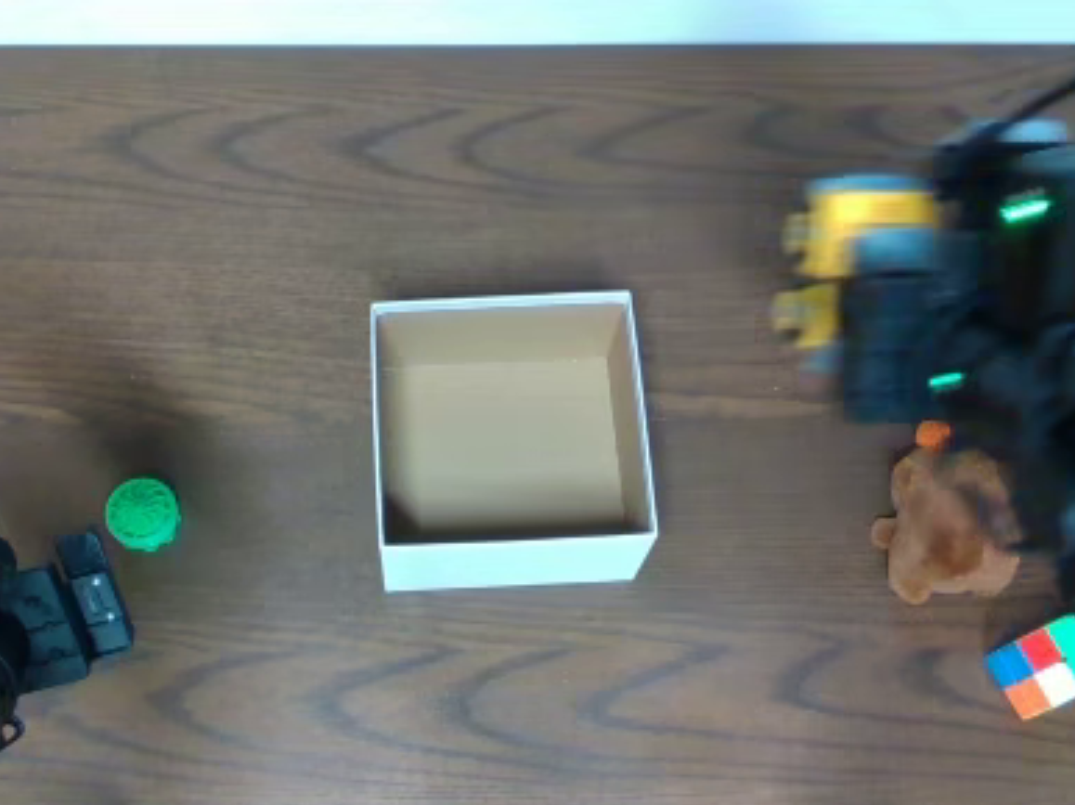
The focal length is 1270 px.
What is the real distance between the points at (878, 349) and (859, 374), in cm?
1.4
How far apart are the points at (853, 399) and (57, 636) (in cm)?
39.2
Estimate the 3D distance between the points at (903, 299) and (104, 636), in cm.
41.2
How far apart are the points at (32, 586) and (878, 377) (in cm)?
40.5
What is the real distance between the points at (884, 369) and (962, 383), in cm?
5.1
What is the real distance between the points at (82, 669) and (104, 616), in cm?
2.9
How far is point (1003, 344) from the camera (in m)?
0.520
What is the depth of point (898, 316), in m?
0.569
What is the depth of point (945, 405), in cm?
55.0
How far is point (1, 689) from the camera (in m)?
0.565
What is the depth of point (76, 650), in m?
0.619
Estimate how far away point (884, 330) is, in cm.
57.1
